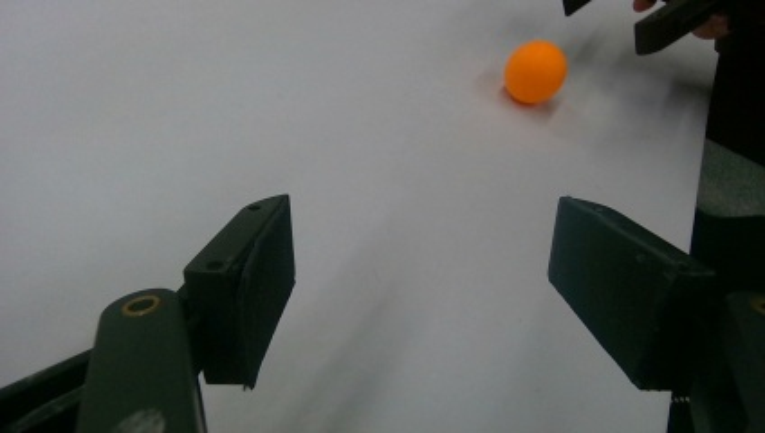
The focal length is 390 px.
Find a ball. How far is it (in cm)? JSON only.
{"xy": [536, 73], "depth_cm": 25.3}
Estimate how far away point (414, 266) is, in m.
0.186
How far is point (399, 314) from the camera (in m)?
0.171
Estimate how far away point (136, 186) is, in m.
0.189
